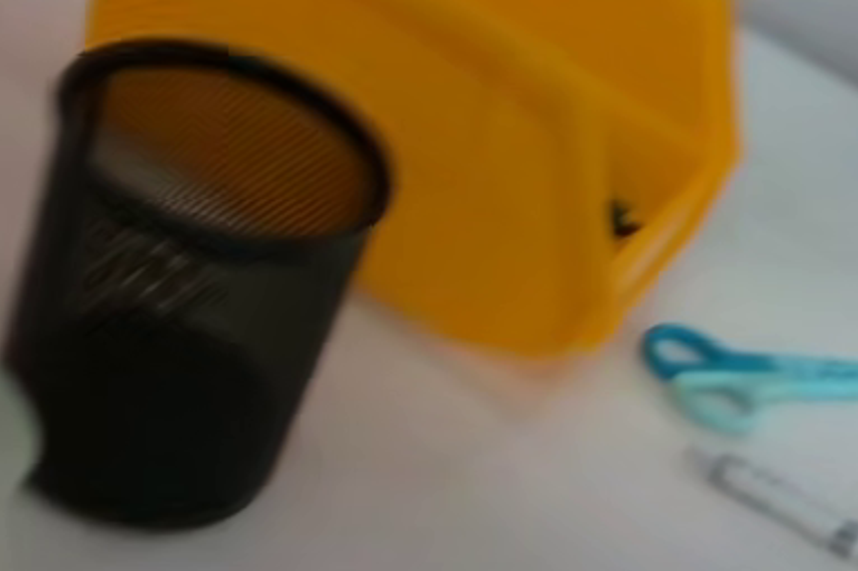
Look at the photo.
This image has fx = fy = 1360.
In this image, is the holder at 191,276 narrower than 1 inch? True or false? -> false
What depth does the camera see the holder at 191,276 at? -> 11.9 inches
